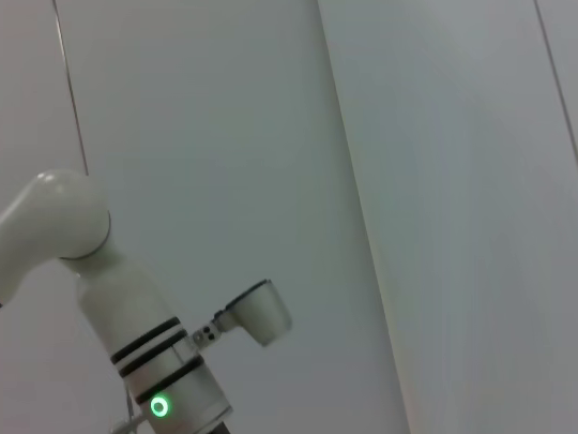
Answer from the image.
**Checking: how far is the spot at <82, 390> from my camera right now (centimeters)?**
around 78.8 cm

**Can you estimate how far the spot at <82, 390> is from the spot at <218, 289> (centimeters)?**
around 21.0 cm

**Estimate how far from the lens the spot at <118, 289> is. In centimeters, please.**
around 45.9 cm

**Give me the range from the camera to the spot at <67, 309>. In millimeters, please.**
around 807 mm

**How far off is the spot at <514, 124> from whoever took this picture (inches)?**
around 27.9 in

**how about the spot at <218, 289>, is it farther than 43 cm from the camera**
yes

